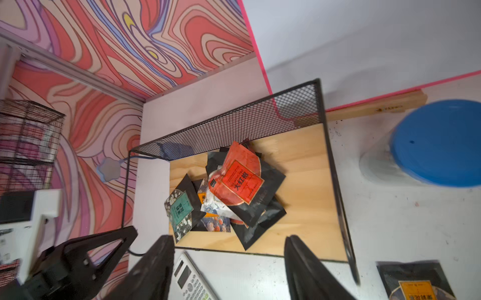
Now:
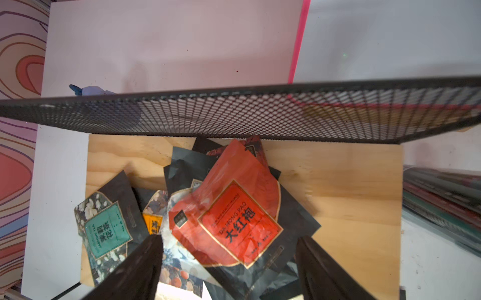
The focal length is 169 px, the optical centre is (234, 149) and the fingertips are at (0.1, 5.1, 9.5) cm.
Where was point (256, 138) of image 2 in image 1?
[246, 139]
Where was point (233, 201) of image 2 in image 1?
[236, 169]
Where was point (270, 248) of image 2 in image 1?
[259, 191]
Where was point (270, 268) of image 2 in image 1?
[261, 203]
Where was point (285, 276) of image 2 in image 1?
[273, 210]
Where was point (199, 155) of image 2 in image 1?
[220, 153]
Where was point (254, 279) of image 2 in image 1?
[253, 210]
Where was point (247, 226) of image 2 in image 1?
[244, 181]
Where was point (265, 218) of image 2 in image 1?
[253, 175]
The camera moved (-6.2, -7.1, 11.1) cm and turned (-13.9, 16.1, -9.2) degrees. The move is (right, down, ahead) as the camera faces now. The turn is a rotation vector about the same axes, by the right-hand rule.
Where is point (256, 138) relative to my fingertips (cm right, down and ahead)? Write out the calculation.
Same point in image 1: (246, 139)
Lens distortion: small
Without the rotation = (246, 139) rotated by (13.9, -16.1, 9.2) degrees = (202, 94)
Disparity in x = 202 − 256 = -54 px
Pixels from centre = 202 − 234 = -32 px
Depth = (focal length × move right − pixels from centre × move ahead) / disparity = (169 × (-6.2) − (-32) × 11.1) / (-54) = (-1047.8 − (-355.2)) / (-54) = -692.6 / (-54) = 12.8 cm
Right of the camera = (x − centre x) × depth / focal length = (256 − 234) × 12.8 / 169 = 1.7 cm
Down from the camera = (y − centre y) × depth / focal length = (138 − 149) × 12.8 / 169 = -0.8 cm
From the fingertips = (right, down, depth) − fingertips = (1.7, -0.8, 12.8) − (0.1, 5.1, 9.5) = (1.6, -5.9, 3.3) cm
Between the fingers? no
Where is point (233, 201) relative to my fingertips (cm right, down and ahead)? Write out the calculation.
Same point in image 1: (236, 169)
Lens distortion: small
Without the rotation = (236, 169) rotated by (13.9, -16.1, 9.2) degrees = (187, 124)
Disparity in y = 124 − 201 = -77 px
Pixels from centre = 124 − 149 = -25 px
Depth = (focal length × move down − pixels from centre × move ahead) / disparity = (169 × (-7.1) − (-25) × 11.1) / (-77) = (-1199.9 − (-277.5)) / (-77) = -922.4 / (-77) = 12.0 cm
Right of the camera ≈ -0.1 cm
Down from the camera ≈ 3.4 cm
From the fingertips = (right, down, depth) − fingertips = (-0.1, 3.4, 12.0) − (0.1, 5.1, 9.5) = (-0.2, -1.7, 2.5) cm
Between the fingers? no
